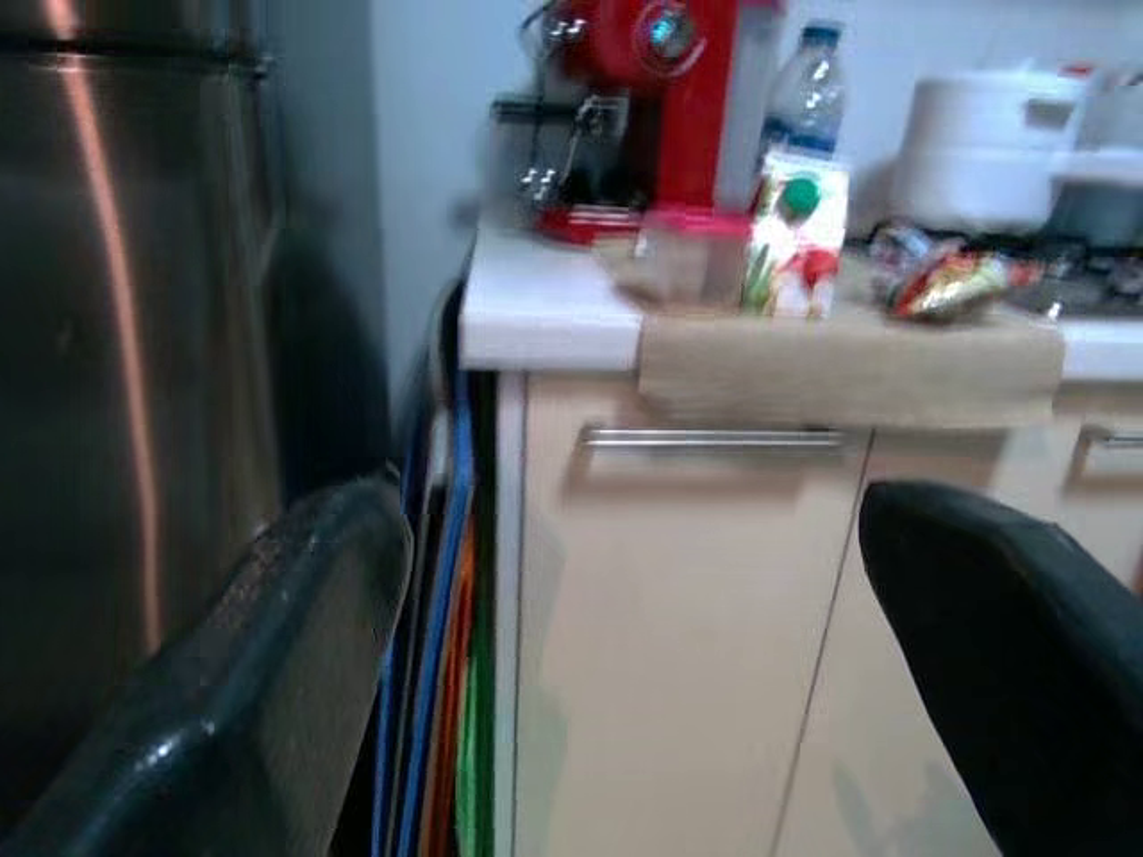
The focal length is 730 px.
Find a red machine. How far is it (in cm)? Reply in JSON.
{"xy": [665, 52], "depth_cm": 73.2}
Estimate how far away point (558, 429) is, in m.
0.582
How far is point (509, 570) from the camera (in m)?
0.631
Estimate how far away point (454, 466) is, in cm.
50.4
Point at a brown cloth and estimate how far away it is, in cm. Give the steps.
Location: (859, 366)
Edges: (640, 363), (1061, 369)
Size in pixels = √((1061 - 640)² + (369 - 363)²) = 421 px
True size ≈ 34.6 cm
Distance from the camera = focal length · true size / size in pixels = 730 · 34.6 / 421 = 60.0 cm
